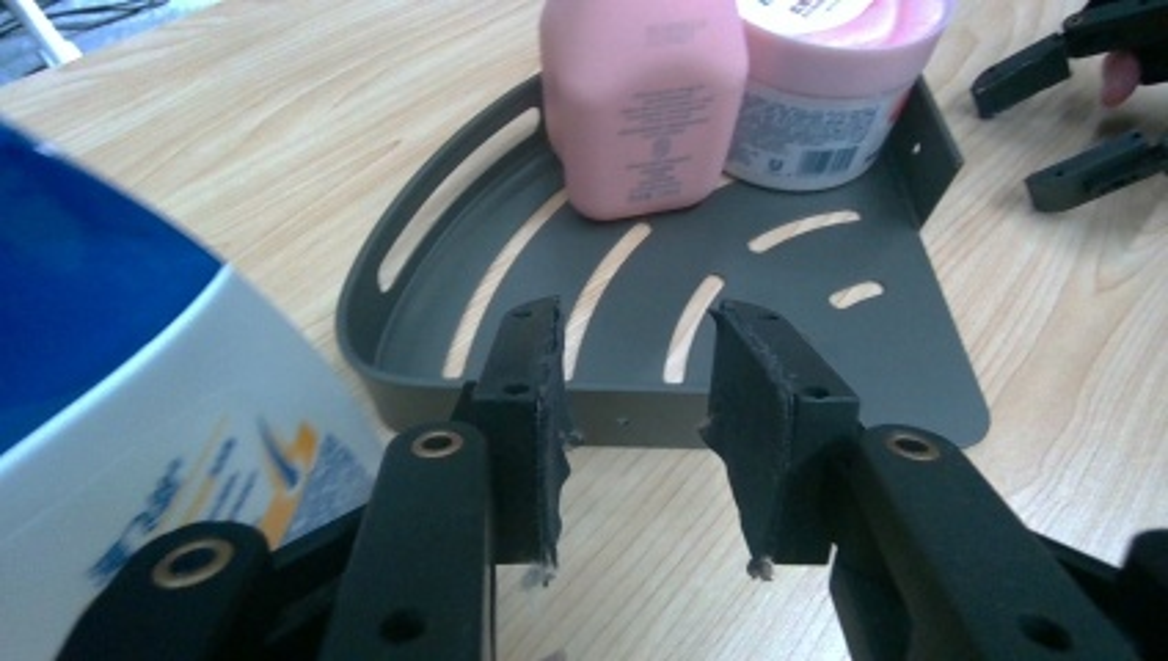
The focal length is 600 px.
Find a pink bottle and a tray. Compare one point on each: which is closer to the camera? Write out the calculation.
Pink bottle: at (645, 56), depth ≈ 19.6 cm
Tray: at (480, 243), depth ≈ 25.5 cm
Comparison: 19.6 < 25.5
Closer: pink bottle
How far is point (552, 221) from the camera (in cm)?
26.2
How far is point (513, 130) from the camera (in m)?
0.29
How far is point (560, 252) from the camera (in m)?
0.25
